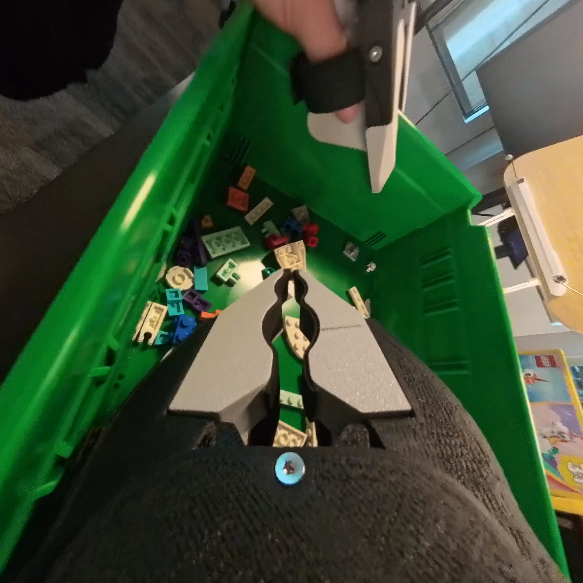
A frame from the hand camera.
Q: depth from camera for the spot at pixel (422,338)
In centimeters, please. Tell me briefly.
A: About 20.4 centimetres.
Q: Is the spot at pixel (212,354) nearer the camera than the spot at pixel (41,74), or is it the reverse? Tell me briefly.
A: The spot at pixel (212,354) is in front.
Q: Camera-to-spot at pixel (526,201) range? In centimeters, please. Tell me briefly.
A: It's 41.2 centimetres away.
